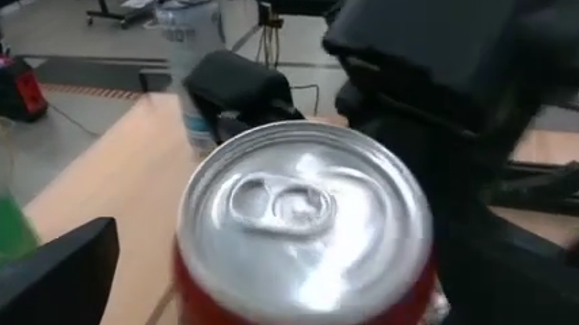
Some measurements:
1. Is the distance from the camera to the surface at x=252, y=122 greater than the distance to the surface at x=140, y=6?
No.
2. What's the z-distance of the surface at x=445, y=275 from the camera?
105 millimeters.
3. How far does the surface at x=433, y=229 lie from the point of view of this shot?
110 millimeters.
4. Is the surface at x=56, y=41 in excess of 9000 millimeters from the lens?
No.
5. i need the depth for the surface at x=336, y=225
101 millimeters.
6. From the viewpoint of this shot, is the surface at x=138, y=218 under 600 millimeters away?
Yes.
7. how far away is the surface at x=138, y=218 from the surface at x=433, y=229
324 millimeters.
